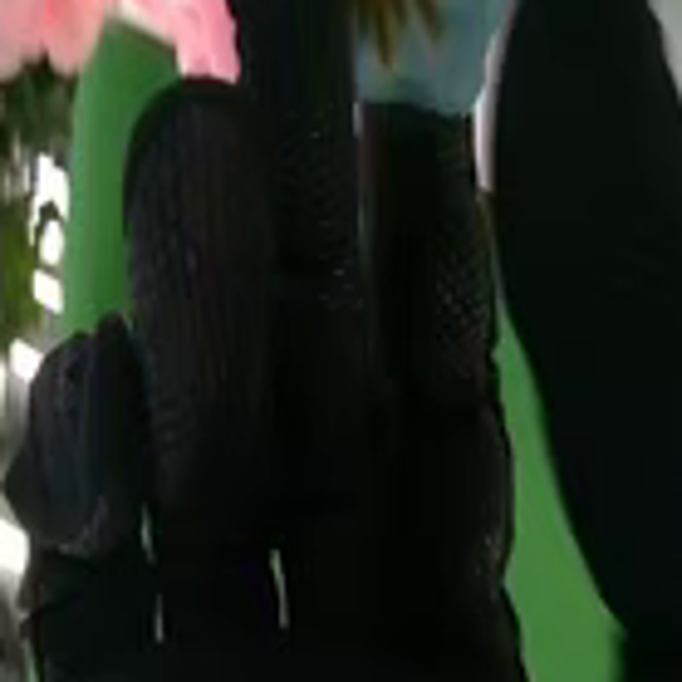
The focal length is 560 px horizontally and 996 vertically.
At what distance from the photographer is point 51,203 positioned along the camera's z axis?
2.338 meters

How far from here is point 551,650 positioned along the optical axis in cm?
107.6

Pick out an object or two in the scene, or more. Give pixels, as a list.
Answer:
- light blue flower (444, 51)

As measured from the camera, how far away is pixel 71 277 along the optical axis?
1157mm

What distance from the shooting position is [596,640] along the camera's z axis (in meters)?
1.064

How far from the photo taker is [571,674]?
3.514 ft

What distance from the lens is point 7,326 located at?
2.303 metres

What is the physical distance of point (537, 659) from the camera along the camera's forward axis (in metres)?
1.081

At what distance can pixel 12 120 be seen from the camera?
2.259m
